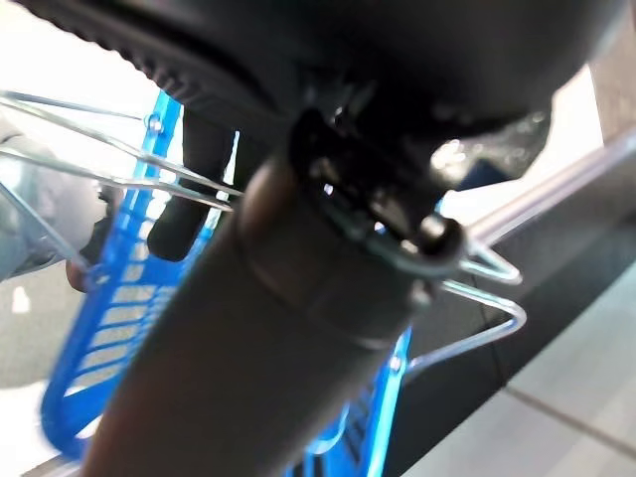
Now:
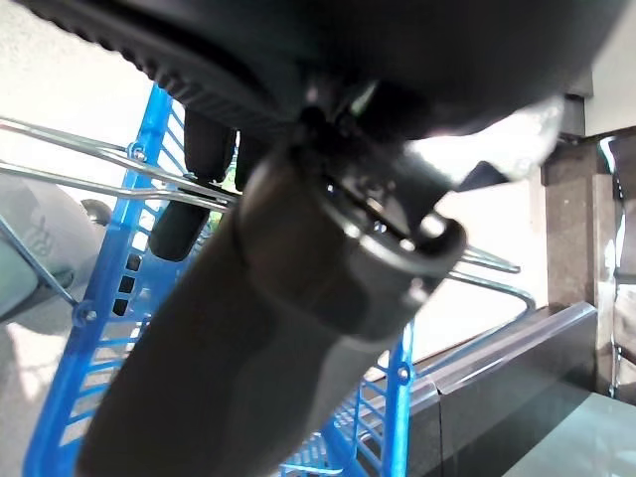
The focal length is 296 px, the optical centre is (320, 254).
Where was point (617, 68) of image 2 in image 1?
out of view
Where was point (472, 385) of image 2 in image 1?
[506, 236]
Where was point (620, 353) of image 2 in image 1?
out of view
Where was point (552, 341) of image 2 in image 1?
[608, 176]
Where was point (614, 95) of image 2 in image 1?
out of view
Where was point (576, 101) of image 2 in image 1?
out of view
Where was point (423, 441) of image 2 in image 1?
[454, 300]
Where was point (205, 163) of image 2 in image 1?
moved
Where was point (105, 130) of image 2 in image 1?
[31, 49]
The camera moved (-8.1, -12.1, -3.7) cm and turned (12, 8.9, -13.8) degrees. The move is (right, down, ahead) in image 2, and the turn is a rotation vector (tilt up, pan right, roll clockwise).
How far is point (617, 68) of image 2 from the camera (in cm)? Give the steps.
Match in image 1: out of view, so can't triangulate
Depth by eye: about 84.4 cm
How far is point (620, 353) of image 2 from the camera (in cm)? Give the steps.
Match in image 1: out of view, so can't triangulate
Depth by eye: about 110.6 cm
